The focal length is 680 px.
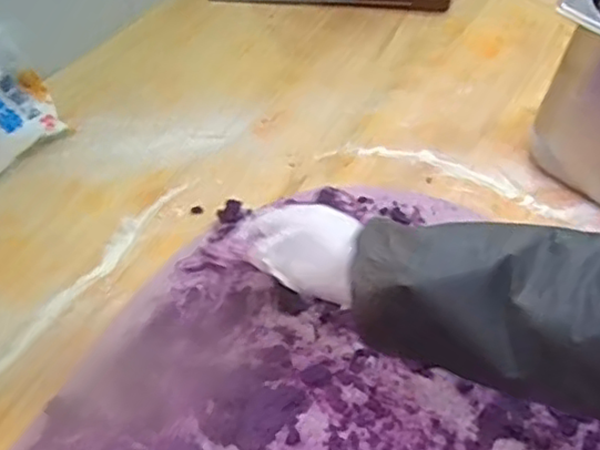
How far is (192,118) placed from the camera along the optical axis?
746 millimetres

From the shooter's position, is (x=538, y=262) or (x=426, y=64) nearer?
(x=538, y=262)

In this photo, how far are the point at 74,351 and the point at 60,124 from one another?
0.263 m

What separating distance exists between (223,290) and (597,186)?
0.390 m

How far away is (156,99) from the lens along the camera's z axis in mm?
772

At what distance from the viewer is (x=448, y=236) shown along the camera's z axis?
44.6 centimetres

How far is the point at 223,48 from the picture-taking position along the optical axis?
2.893 ft

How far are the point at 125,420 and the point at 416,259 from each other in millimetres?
258

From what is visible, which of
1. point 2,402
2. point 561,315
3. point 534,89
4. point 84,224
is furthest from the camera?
point 534,89

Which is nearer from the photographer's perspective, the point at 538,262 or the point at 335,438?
the point at 538,262

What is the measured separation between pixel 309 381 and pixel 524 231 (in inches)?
8.47

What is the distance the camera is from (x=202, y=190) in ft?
2.212

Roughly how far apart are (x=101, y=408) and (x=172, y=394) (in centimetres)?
5.6

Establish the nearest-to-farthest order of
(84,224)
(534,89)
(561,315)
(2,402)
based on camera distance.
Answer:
(561,315) → (2,402) → (84,224) → (534,89)

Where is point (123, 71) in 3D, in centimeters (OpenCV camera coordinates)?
(-21.5, -18.7, 81.2)

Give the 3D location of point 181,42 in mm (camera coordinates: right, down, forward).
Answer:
(-156, -240, 881)

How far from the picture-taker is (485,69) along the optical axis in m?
0.858

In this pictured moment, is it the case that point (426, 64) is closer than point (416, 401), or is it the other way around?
point (416, 401)

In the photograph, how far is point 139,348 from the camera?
55.0 cm

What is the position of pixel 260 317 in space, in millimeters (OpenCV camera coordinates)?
(-35, 80, 584)

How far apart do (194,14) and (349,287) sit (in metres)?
0.572

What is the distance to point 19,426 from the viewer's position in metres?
0.499

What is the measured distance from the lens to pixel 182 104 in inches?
29.76
